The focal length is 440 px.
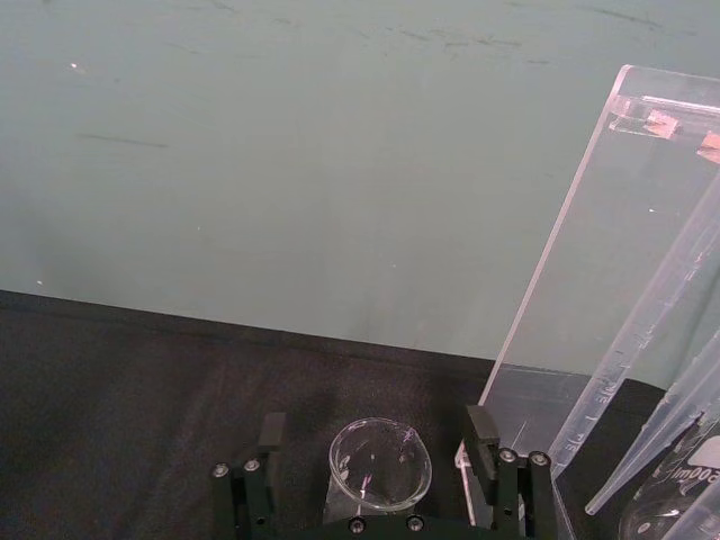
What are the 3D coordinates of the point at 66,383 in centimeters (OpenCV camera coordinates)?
(-15.6, 6.0, 23.5)

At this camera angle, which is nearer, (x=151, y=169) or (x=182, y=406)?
(x=182, y=406)

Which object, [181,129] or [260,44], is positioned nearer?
[260,44]

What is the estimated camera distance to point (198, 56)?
53.0 centimetres

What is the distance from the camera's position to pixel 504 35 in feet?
1.621

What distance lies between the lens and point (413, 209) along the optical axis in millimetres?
627

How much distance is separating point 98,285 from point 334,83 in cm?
52.3

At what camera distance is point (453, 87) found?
1.737ft

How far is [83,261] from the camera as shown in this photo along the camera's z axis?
0.715 metres

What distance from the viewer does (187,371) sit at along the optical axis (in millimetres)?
254

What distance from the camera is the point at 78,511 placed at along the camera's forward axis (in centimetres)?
18.4

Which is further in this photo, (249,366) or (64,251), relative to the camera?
(64,251)

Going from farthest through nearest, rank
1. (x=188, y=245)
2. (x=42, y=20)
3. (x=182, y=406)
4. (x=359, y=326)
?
(x=359, y=326) → (x=188, y=245) → (x=42, y=20) → (x=182, y=406)

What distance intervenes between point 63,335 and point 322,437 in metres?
0.166

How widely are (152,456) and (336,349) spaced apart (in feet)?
0.391

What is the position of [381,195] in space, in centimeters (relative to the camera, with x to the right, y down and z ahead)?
(3.3, -10.6, 61.8)

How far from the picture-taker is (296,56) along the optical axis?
0.523m

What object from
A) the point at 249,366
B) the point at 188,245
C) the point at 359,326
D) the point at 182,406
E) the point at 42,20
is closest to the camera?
the point at 182,406

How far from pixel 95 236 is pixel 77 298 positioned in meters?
0.152

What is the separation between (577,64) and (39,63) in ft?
2.127

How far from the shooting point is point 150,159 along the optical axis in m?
0.607

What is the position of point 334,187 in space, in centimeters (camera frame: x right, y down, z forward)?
(-3.3, -11.7, 61.6)

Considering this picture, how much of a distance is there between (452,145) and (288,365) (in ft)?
1.335
